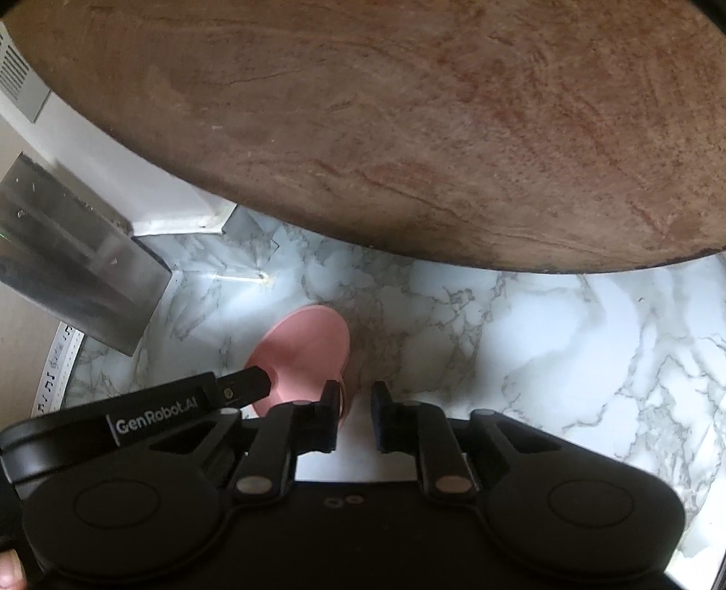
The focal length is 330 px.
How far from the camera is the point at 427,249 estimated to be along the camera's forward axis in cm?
17.4

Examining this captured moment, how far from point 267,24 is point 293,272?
17.7 cm

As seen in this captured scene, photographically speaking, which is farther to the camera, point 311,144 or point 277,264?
point 277,264

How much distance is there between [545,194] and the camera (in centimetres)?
11.5

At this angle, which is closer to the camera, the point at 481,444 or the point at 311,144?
the point at 481,444

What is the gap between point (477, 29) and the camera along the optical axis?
2.46 inches

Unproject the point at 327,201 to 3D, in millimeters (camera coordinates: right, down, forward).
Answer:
(-13, -50, 151)

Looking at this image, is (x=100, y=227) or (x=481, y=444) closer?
(x=481, y=444)

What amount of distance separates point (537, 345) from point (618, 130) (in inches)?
4.48

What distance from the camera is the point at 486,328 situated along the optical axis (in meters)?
0.17

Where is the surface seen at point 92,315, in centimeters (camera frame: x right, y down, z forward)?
(-22.9, 0.6, 23.0)

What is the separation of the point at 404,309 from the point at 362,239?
4.7 cm

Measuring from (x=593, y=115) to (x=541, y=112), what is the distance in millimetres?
19

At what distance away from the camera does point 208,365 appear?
22.8cm

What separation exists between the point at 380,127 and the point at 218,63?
0.06 metres

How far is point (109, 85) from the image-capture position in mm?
86

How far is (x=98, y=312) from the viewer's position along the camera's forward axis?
0.23 metres

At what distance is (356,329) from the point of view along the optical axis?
19.9cm

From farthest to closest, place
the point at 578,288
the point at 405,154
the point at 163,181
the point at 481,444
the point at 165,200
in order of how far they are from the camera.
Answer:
the point at 165,200
the point at 163,181
the point at 578,288
the point at 405,154
the point at 481,444

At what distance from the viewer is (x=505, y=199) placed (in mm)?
125

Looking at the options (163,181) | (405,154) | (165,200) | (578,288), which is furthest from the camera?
(165,200)

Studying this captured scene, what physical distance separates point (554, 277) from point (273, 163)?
0.519ft

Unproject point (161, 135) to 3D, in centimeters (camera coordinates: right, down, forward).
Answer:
(-8.5, -7.6, 11.7)
